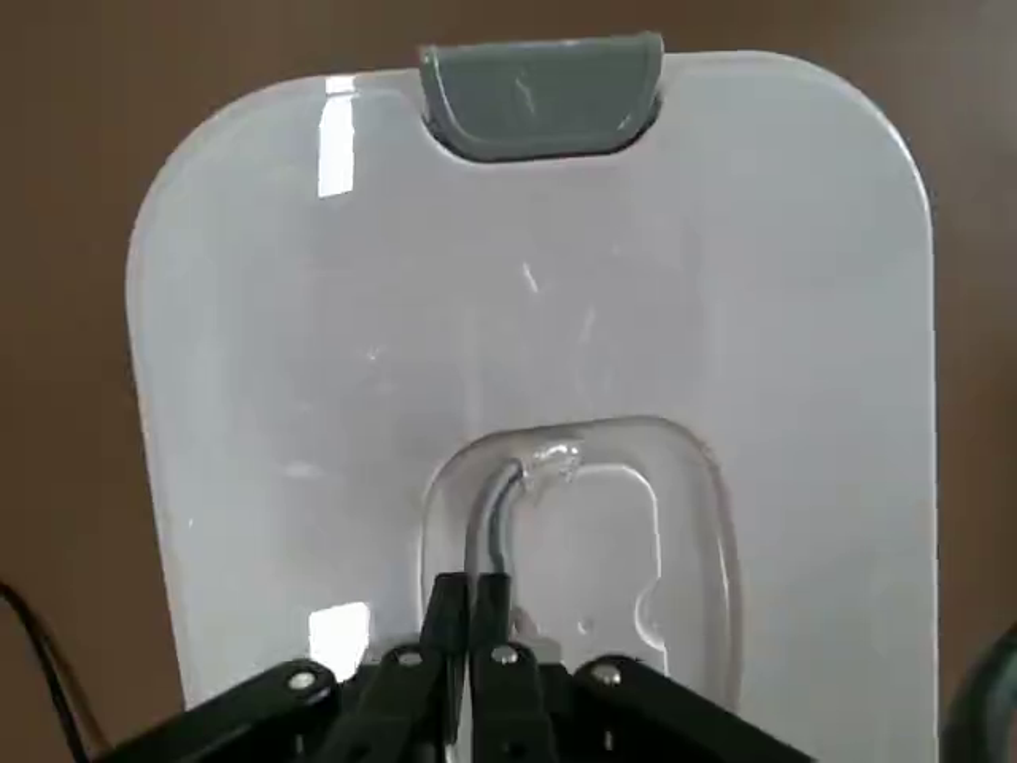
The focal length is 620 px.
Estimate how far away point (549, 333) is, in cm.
17.6
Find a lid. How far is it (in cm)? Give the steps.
Pixel: (695, 557)
Edge pixels: (421, 540), (735, 565)
Span in the image = √((735 − 421)² + (565 − 540)²) = 315 px
Physical span ≈ 9.7 cm
Distance from the camera = focal length × physical span ÷ span in the image = 620 × 9.7 ÷ 315 = 19.1 cm
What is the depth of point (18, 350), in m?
0.303
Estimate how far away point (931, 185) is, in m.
0.341
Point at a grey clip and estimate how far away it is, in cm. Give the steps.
Pixel: (541, 94)
Edge pixels: (428, 107), (660, 91)
Span in the image = √((660 − 428)² + (107 − 91)²) = 233 px
Physical span ≈ 6.3 cm
Distance from the camera = focal length × physical span ÷ span in the image = 620 × 6.3 ÷ 233 = 16.8 cm
